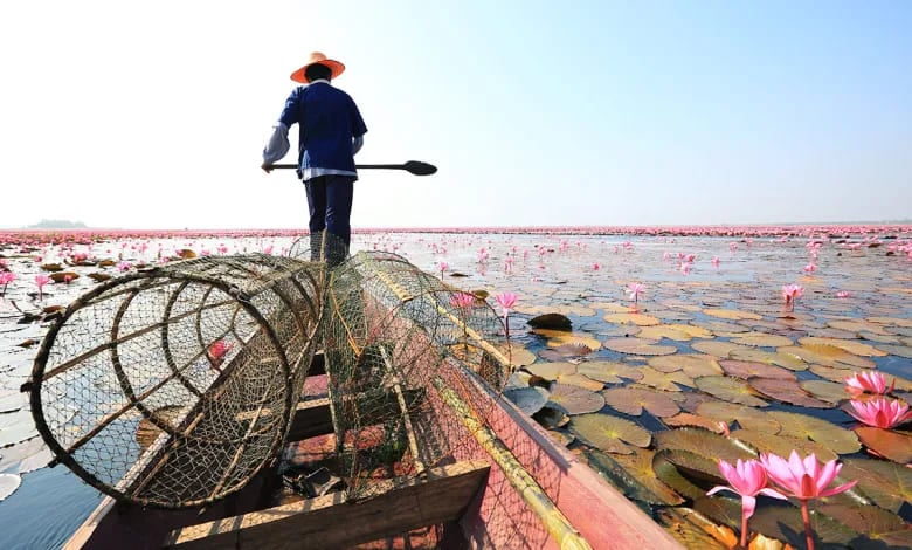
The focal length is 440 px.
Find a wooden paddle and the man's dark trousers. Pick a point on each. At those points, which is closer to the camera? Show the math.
Wooden paddle: pixel (406, 166), depth ≈ 404.2 cm
Man's dark trousers: pixel (331, 207), depth ≈ 332.1 cm
Compare the depths: 332.1 < 404.2
Closer to the camera: man's dark trousers
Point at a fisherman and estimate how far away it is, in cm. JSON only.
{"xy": [323, 150], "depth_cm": 325.4}
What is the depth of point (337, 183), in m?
3.32
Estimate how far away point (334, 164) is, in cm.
327.7
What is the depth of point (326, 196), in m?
3.40
